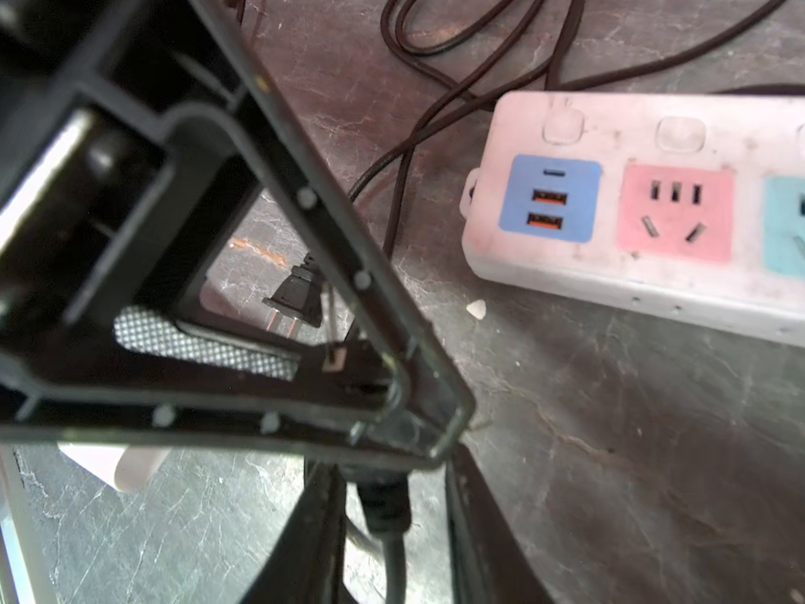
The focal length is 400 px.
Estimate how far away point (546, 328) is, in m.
0.17
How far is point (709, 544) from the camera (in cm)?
12.8
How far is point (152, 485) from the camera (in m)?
0.20
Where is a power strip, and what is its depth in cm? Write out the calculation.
Location: (773, 219)
Opposite edges: (713, 327), (717, 96)
Apparent size = sqrt((717 - 713)^2 + (327 - 96)^2) = 231 px
True size: about 8.0 cm
Distance from the camera = focal length * true size / apparent size = 400 * 8.0 / 231 = 13.9 cm
